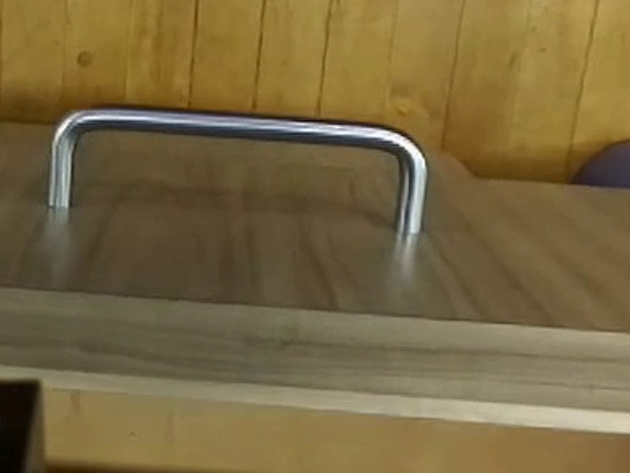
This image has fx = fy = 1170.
the point at (529, 385) distance to camera (centimetres)	29
the point at (337, 71) observed depth (centimetres)	107
the point at (311, 21) distance to camera (centimetres)	106
camera proximity the point at (50, 180) vs the point at (60, 34)	point at (50, 180)
